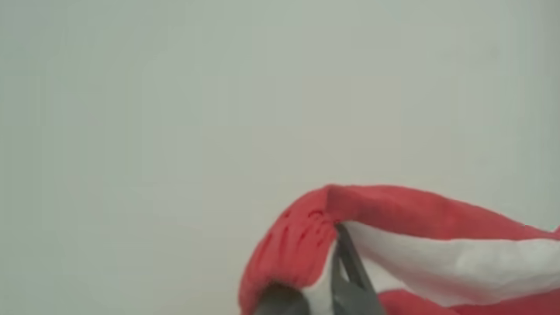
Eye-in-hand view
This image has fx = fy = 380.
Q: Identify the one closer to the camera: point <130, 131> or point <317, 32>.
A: point <130, 131>
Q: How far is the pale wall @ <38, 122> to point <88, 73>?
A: ~5.0 centimetres
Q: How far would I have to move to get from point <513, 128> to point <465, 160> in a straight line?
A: ~8.8 centimetres
